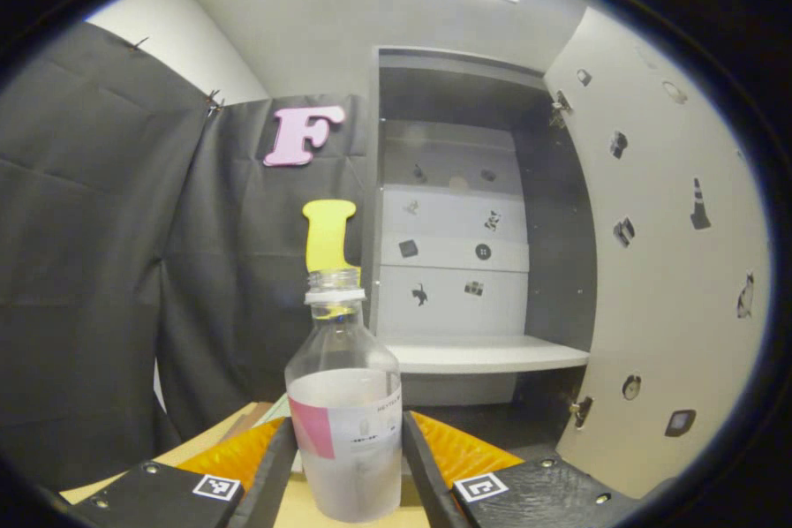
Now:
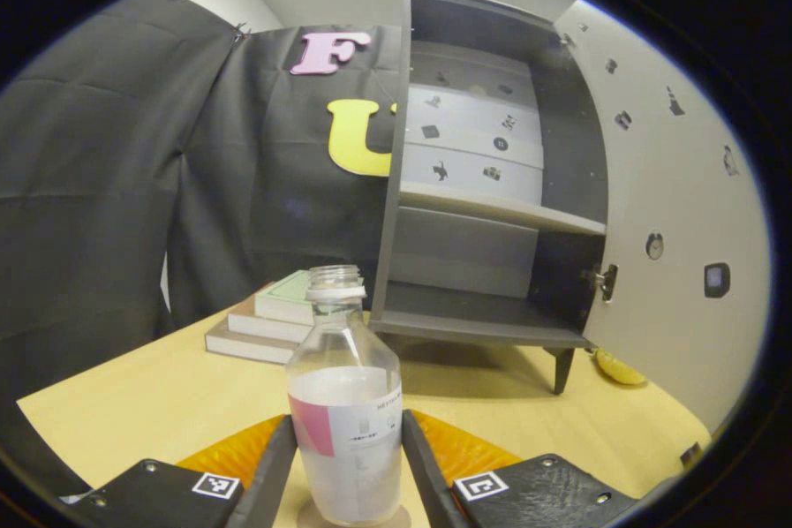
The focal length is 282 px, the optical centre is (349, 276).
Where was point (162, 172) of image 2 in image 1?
[142, 284]
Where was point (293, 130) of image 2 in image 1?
[269, 239]
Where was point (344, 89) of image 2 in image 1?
[319, 186]
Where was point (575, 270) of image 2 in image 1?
[555, 391]
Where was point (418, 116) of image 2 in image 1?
[394, 230]
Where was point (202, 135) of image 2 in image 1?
[179, 240]
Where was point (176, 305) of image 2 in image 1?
[174, 413]
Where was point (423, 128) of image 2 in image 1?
[400, 245]
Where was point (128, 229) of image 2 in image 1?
[115, 341]
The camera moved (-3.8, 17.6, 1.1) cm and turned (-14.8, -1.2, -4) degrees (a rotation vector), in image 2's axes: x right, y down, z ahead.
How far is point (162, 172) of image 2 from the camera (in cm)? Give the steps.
Same point in image 1: (142, 284)
Lens distortion: too large to triangulate
Depth by eye: about 75.2 cm
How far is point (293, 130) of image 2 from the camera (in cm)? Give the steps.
Same point in image 1: (269, 239)
Lens distortion: too large to triangulate
Depth by eye: about 81.2 cm
